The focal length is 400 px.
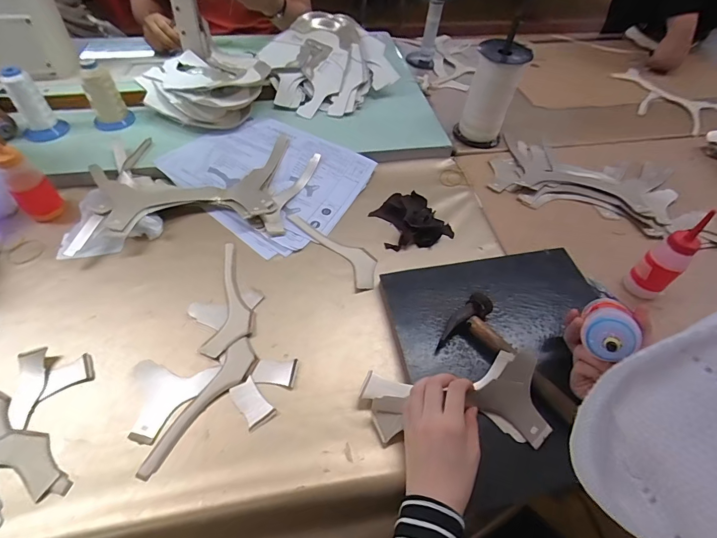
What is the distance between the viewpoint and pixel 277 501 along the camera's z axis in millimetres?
412

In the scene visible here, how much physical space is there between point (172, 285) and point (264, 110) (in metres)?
0.41

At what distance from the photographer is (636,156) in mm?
788

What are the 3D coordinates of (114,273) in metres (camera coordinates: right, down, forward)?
(-0.346, 0.006, 0.563)

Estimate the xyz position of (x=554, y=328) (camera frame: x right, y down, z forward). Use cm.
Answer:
(25.2, 7.7, 51.0)

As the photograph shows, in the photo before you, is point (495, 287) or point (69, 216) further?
point (69, 216)

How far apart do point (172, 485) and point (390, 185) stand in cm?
52.5

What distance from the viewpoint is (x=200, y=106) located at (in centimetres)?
72.9

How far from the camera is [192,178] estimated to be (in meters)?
0.67

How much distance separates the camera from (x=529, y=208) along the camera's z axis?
2.287ft

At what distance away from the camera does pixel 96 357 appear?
48.5 cm

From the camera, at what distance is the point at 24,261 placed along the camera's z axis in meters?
0.56

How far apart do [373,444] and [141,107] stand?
2.369ft

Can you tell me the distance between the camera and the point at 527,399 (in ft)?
1.42

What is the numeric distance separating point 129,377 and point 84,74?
531mm

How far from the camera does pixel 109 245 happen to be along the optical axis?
0.58 meters

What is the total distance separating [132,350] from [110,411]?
75 mm

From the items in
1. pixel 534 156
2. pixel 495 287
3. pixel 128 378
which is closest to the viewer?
pixel 128 378

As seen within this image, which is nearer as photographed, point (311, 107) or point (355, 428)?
point (355, 428)

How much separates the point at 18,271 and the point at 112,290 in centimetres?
13.8

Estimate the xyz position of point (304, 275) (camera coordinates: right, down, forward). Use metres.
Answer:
(-0.079, 0.009, 0.575)

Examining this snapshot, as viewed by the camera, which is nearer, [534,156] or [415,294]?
[415,294]

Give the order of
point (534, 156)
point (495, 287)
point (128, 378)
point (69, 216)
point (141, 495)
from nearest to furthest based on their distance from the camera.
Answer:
point (141, 495) → point (128, 378) → point (495, 287) → point (69, 216) → point (534, 156)
